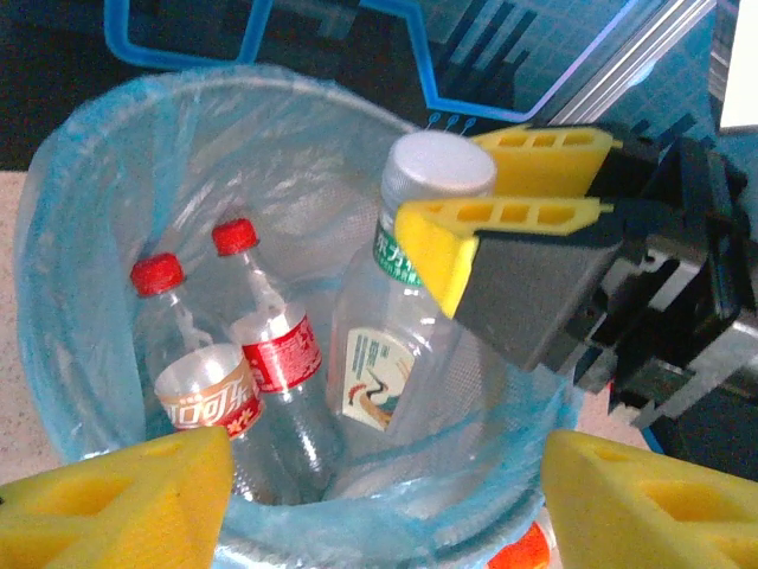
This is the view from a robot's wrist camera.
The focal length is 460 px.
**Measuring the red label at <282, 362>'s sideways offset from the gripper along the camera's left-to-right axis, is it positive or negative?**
Negative.

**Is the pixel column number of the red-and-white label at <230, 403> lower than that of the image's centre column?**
Yes.

